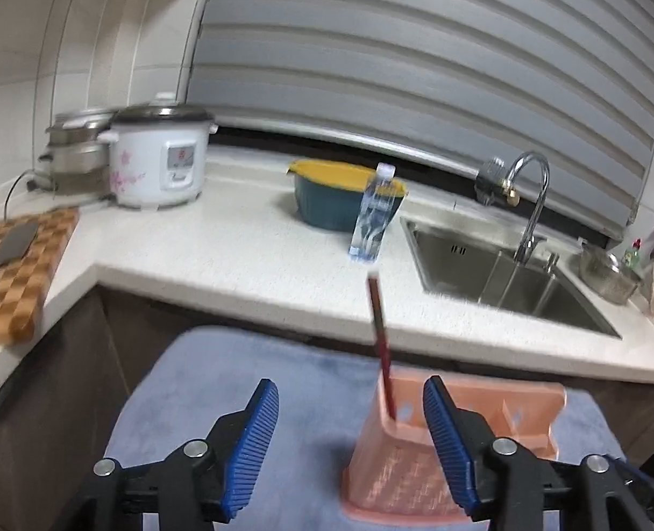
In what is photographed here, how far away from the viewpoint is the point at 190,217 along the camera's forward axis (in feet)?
2.156

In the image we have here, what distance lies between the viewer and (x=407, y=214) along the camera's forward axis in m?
0.953

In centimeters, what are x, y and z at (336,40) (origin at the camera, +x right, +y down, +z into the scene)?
(1.5, -65.3, 79.4)

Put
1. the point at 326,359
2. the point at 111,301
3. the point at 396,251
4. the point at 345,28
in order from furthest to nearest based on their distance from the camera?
the point at 345,28
the point at 396,251
the point at 111,301
the point at 326,359

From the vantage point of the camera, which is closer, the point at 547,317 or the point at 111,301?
the point at 111,301

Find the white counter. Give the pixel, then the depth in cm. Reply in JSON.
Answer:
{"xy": [251, 265], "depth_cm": 52.9}

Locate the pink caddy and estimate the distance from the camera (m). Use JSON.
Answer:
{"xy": [402, 480], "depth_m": 0.210}

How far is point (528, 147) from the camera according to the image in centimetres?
86.9

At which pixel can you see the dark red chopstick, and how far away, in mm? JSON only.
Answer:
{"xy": [381, 345], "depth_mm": 227}

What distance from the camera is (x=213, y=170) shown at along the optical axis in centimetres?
94.9

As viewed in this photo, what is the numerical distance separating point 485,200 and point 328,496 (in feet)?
3.257

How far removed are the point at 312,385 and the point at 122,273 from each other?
1.115 ft

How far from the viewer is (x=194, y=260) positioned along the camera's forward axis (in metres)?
0.509

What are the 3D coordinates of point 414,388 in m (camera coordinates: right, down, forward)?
(0.069, 0.097, 0.243)

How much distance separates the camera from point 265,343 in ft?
1.476

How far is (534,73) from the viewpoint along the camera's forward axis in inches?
29.73

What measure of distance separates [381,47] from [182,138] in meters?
0.604

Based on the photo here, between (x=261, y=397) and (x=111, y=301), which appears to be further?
(x=111, y=301)

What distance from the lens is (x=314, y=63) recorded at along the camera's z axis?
0.832 metres

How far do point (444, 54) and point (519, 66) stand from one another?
0.809 ft
